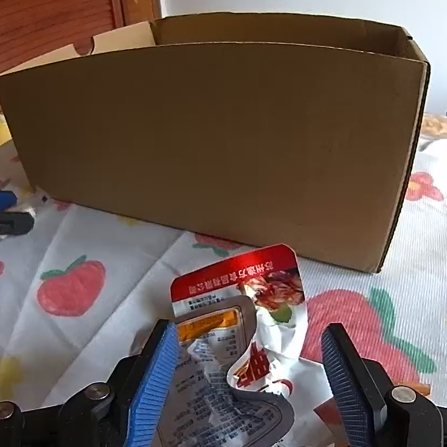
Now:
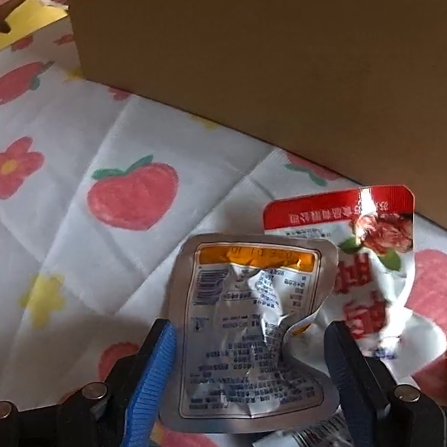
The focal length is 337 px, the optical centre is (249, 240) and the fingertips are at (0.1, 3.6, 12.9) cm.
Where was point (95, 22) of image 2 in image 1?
[31, 146]
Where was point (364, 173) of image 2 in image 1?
[260, 237]
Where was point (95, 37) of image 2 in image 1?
[37, 157]
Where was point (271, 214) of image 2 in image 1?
[176, 289]
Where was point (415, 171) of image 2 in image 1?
[302, 224]
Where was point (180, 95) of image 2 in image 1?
[110, 199]
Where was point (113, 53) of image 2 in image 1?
[50, 171]
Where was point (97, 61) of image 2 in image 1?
[42, 177]
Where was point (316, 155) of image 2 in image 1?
[219, 231]
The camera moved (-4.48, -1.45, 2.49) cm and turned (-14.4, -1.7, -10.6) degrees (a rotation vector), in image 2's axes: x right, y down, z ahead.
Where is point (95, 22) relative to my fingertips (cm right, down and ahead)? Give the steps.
Same point in image 1: (31, 146)
Lens distortion: too large to triangulate
Estimated depth ≈ 17.5 cm
Right of the camera ≈ -10.3 cm
Down from the camera ≈ -14.7 cm
Offset = (right, down, depth) - fingertips = (-10.3, -14.7, 17.5) - (0.1, 3.6, 12.9) = (-10.4, -18.3, 4.6) cm
Is that point where the fingertips would close? no
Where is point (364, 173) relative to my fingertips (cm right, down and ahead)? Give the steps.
Same point in image 1: (260, 237)
Lens distortion: too large to triangulate
Estimated depth ≈ 17.0 cm
Right of the camera ≈ 6.2 cm
Down from the camera ≈ -3.6 cm
Offset = (right, down, depth) - fingertips = (6.2, -3.6, 17.0) - (0.1, 3.6, 12.9) = (6.1, -7.2, 4.1) cm
Is that point where the fingertips would close? no
